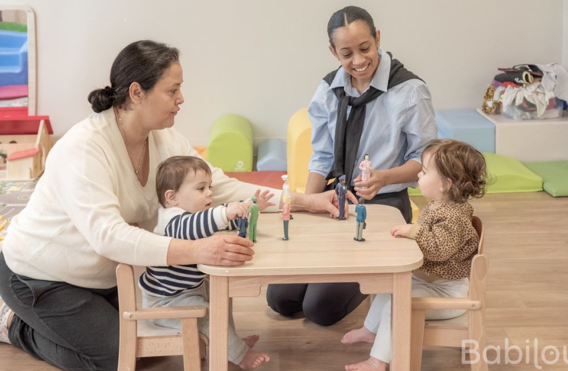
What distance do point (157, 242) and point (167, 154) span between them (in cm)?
53

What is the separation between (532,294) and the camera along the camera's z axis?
10.2 ft

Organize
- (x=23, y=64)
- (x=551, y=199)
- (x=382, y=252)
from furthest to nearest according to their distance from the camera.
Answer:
(x=23, y=64) → (x=551, y=199) → (x=382, y=252)

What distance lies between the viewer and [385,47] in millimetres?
5013

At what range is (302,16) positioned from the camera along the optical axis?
4.94 m

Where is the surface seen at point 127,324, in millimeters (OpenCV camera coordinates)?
(-480, 425, 2219)

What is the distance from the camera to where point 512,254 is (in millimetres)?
3531

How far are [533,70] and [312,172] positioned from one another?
247 cm

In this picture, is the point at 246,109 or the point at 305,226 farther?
the point at 246,109

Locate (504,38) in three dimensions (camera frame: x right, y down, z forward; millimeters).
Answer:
(1539, -1026, 5041)

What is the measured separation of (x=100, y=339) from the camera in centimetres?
245

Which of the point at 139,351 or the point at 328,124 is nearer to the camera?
the point at 139,351

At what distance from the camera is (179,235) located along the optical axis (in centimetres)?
224

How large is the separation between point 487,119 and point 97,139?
322 cm

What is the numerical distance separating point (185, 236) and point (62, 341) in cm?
65

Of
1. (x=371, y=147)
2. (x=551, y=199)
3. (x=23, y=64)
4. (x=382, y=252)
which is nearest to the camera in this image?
(x=382, y=252)

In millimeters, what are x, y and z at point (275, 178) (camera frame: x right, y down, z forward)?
(-57, -46, 4633)

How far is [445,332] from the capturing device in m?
2.24

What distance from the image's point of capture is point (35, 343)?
103 inches

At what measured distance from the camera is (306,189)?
2931 millimetres

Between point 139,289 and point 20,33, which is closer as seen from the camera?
point 139,289

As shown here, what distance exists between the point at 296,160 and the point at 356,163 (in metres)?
1.26

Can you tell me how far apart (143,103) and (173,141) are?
308mm
